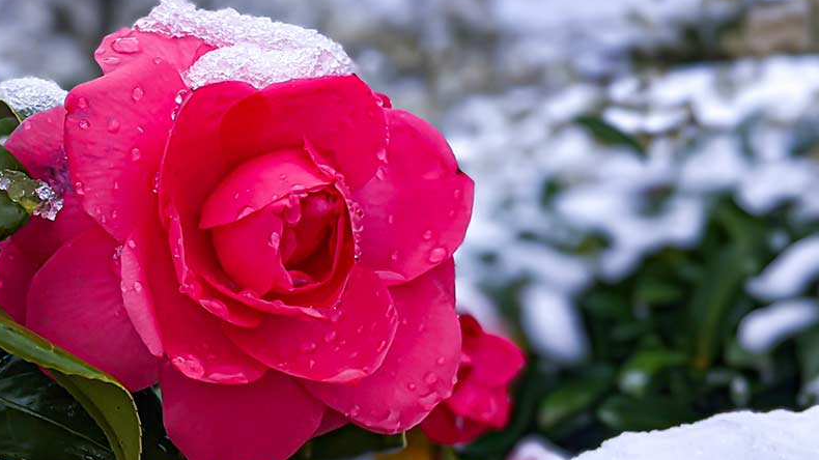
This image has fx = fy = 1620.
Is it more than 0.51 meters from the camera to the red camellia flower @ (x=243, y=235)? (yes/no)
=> no
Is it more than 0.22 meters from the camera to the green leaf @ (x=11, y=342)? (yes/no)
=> yes
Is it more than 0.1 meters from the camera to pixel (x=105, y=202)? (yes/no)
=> yes
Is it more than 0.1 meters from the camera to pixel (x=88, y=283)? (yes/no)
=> yes
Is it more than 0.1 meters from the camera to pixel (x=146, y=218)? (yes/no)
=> yes
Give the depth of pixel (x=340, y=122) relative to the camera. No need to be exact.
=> around 33 centimeters
